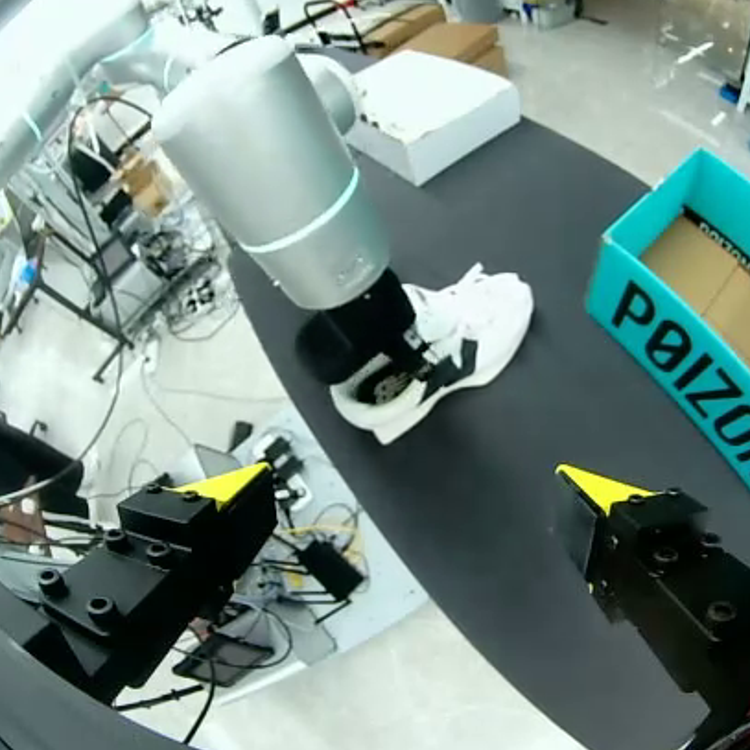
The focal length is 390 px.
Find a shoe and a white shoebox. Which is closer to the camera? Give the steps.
Shoe: at (472, 323), depth ≈ 47.2 cm
White shoebox: at (432, 107), depth ≈ 66.1 cm
Comparison: 47.2 < 66.1
Answer: shoe
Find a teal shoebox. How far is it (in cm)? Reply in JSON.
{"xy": [717, 292], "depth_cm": 47.0}
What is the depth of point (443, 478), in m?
0.47
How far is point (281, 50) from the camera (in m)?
0.17
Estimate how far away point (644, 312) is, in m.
0.40
